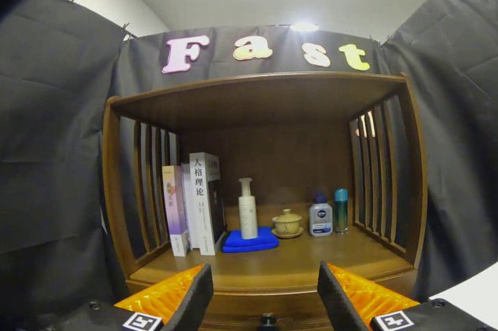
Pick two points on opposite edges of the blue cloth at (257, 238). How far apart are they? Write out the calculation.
Actual size: about 12.3 cm
Opposite edges: (224, 242), (275, 236)
Apparent size = sqrt((275 - 224)^2 + (242 - 236)^2) = 51 px
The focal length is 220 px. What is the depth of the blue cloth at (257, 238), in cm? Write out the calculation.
Depth = focal length * actual size / apparent size = 220 * 12.3 / 51 = 53.1 cm
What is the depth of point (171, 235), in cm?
45.2
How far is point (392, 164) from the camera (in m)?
0.394
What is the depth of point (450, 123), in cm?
79.2
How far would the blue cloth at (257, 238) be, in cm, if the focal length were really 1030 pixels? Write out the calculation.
Depth = focal length * actual size / apparent size = 1030 * 12.3 / 51 = 248.4 cm
